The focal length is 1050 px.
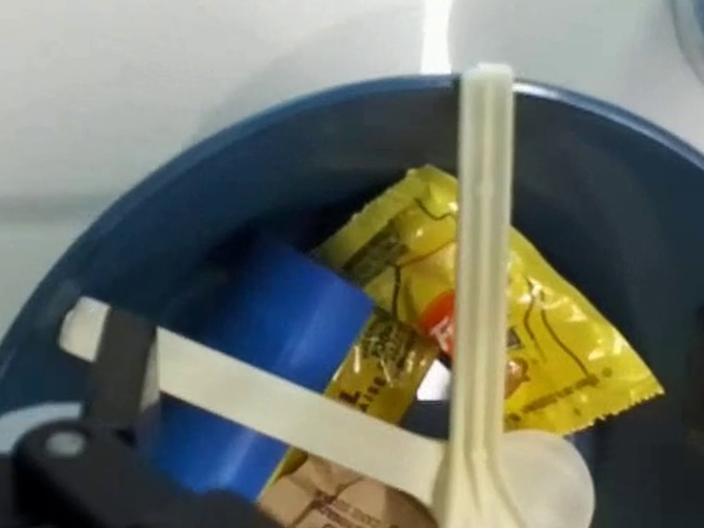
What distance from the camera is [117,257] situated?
0.18m

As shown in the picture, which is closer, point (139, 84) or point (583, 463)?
point (139, 84)

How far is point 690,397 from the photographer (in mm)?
167

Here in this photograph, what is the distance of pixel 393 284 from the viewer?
9.05 inches

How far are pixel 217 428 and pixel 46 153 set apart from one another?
73 millimetres

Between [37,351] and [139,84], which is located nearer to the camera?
[37,351]

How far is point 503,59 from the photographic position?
0.26 meters

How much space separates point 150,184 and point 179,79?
0.07 metres

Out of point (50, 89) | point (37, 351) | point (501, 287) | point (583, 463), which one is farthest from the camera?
point (583, 463)

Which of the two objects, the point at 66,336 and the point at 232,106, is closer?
the point at 66,336

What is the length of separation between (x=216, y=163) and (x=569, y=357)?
0.10 metres

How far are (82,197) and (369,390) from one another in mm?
78

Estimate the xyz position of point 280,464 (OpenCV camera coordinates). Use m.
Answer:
(-0.016, 0.043, 0.227)

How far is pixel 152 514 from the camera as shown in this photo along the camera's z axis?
9.8cm

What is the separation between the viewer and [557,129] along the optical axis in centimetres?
19.3

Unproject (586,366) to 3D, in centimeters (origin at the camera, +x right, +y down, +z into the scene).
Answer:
(5.1, 2.2, 24.1)

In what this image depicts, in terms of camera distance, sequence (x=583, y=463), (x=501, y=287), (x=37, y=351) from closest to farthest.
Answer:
(x=37, y=351) < (x=501, y=287) < (x=583, y=463)

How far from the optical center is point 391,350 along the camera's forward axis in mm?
237

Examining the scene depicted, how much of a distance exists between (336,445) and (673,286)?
0.253ft

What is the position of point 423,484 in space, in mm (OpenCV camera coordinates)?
(15, 49, 240)

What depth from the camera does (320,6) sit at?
0.24 meters

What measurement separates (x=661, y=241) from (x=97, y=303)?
11.3cm

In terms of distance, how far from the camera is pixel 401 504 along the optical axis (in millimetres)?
244
